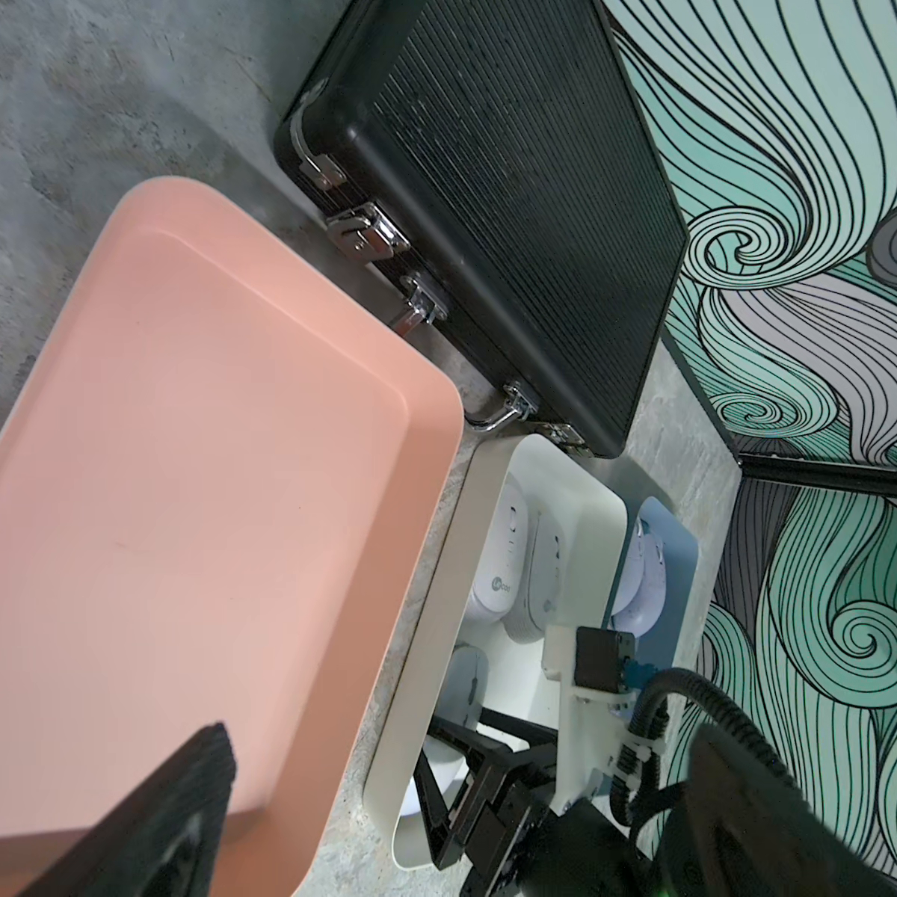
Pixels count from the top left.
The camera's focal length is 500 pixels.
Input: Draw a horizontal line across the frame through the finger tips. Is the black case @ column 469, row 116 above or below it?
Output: In the frame, the black case @ column 469, row 116 is above the finger tips.
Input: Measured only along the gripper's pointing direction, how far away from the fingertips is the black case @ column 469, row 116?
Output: The black case @ column 469, row 116: 226 millimetres.
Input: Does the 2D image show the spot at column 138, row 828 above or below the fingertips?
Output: In the 2D image, the spot at column 138, row 828 is below the fingertips.
